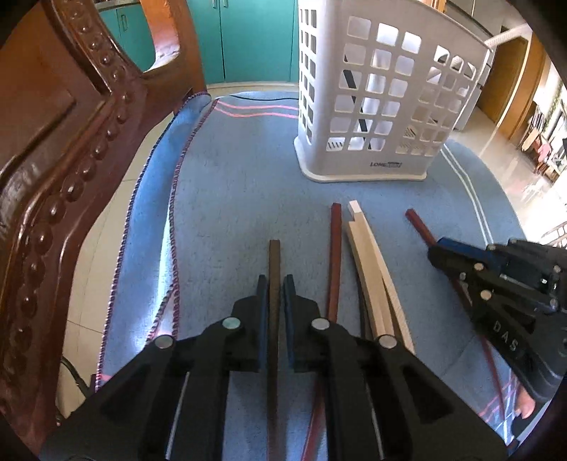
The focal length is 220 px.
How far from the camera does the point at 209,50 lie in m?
0.947

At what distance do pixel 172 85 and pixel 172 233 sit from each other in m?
0.115

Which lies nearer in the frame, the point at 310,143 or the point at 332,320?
the point at 332,320

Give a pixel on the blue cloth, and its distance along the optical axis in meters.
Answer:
[226,198], 0.152 meters

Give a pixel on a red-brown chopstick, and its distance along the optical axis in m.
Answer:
(335,255), 0.134 m

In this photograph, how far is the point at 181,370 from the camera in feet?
0.199

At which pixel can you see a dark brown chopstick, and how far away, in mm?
(274, 262), 130 mm

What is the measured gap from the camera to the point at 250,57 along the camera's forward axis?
103.4 centimetres

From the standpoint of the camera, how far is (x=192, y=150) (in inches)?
6.23

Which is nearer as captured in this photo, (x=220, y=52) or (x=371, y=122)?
(x=371, y=122)

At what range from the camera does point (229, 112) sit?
199 millimetres

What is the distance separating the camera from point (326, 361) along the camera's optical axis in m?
0.063

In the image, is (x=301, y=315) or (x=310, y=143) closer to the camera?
(x=301, y=315)

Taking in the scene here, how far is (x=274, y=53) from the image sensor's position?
3.331ft

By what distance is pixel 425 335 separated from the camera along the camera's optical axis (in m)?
0.104

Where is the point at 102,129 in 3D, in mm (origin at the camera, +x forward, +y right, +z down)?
(76, -88, -51)

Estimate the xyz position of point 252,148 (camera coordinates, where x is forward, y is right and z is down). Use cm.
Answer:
(18.3, -1.9, -7.1)

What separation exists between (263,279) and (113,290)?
0.320 feet

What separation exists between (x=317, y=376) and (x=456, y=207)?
195 mm

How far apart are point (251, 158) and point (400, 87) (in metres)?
0.130
